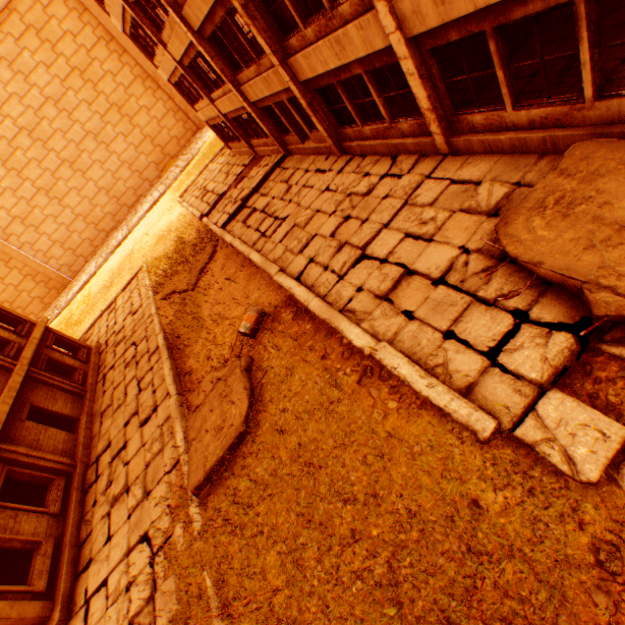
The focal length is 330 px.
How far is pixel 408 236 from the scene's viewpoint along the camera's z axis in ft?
25.0

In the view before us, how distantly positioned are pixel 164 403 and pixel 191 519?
493cm

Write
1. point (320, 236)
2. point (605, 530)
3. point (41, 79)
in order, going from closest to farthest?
point (605, 530)
point (320, 236)
point (41, 79)

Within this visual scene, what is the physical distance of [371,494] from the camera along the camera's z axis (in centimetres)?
476

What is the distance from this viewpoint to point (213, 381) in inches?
378

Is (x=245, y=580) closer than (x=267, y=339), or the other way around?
(x=245, y=580)

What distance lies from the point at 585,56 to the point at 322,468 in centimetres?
759

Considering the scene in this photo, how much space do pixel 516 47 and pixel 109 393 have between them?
64.2 feet

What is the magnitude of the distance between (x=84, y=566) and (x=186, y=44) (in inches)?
772

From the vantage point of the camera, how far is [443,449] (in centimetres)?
453

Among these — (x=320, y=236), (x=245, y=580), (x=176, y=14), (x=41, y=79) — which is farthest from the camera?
(x=41, y=79)

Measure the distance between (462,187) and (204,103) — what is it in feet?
61.0

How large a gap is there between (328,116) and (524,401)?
10.8 meters

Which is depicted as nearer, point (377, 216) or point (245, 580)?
point (245, 580)

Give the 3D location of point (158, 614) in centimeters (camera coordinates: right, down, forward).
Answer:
(-323, 632, 675)

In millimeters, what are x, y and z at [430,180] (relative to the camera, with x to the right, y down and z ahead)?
(2950, -3308, 8231)

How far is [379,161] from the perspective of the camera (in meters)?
10.4

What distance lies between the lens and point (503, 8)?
518 cm

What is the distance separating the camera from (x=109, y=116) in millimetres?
35339

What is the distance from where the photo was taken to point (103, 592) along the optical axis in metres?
8.26

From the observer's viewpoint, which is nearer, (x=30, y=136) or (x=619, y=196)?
(x=619, y=196)

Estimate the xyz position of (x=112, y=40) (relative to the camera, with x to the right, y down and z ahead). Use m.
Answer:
(-20.38, -27.70, 33.21)

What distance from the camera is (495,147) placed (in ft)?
23.9
